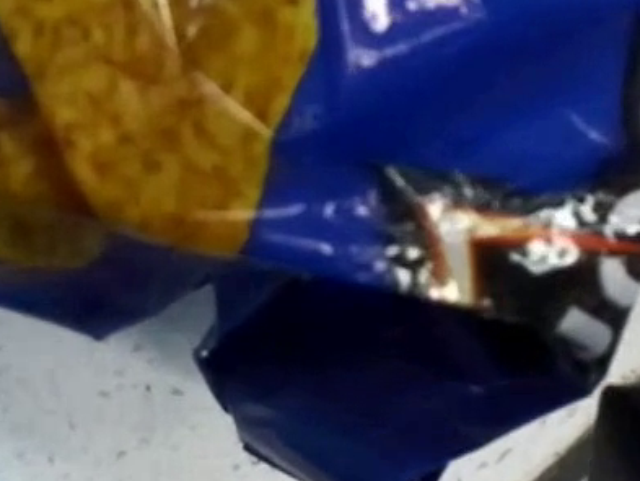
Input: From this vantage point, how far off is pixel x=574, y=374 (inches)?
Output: ~6.3 inches
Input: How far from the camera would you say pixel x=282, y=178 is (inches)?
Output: ~5.2 inches
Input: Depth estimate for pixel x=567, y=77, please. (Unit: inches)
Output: ~5.8 inches
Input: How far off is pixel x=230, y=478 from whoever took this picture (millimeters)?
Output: ~241 millimeters
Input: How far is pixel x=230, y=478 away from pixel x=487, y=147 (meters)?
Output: ~0.122 meters
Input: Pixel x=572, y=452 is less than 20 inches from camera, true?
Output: yes
